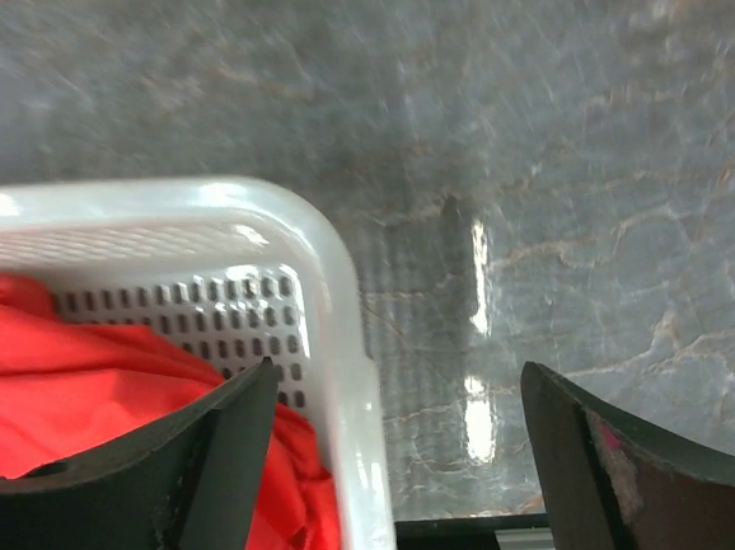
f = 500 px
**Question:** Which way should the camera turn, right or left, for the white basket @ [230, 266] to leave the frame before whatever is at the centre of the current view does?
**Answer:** Right.

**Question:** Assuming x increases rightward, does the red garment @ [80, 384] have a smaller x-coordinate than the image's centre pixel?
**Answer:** Yes.

